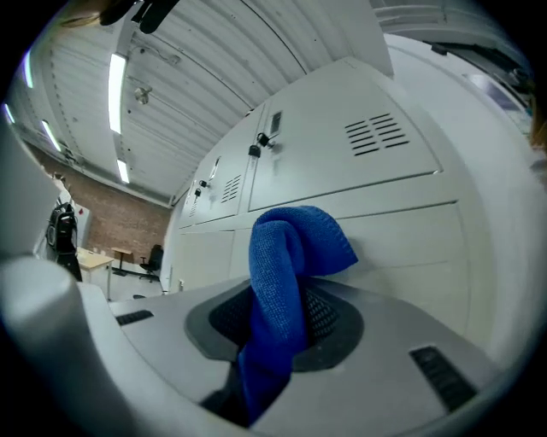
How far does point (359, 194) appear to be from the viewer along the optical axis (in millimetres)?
115

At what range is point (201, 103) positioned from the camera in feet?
3.903

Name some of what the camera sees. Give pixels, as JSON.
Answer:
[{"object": "desk", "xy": [90, 259]}, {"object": "brick wall", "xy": [93, 223]}, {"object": "office chair", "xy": [154, 255]}]

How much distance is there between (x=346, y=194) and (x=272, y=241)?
0.309ft

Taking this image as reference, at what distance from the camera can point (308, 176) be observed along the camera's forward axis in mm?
163

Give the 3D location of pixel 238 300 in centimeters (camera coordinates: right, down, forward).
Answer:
(-2.3, 5.3, 7.0)

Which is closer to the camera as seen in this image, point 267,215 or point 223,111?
point 267,215

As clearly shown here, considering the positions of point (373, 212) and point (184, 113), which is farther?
point (184, 113)

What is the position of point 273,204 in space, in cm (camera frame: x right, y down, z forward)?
(-0.2, -1.5, 18.7)

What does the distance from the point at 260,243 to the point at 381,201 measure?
11.4cm

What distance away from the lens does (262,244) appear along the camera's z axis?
8.5 centimetres

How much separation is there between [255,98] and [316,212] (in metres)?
1.767

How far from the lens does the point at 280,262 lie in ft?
0.260

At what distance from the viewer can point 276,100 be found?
331 millimetres

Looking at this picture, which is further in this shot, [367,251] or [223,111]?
[223,111]

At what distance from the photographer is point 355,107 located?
0.478 feet

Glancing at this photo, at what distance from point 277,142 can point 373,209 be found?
209mm

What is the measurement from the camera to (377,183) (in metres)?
0.106
